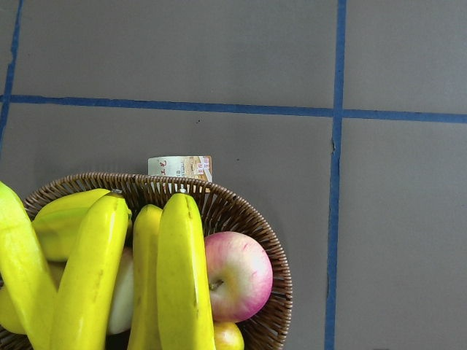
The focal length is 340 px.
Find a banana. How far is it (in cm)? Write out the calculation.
Pixel: (184, 302)
Endpoints: (156, 274), (206, 270)
Span in the image = sqrt((206 - 156)**2 + (274 - 270)**2) = 50 px
Actual span ~ 4.0 cm
Depth = focal length * actual span / span in the image = 340 * 4.0 / 50 = 27.2 cm
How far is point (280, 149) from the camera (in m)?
0.39
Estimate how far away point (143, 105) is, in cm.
40.3
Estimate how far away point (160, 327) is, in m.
0.26
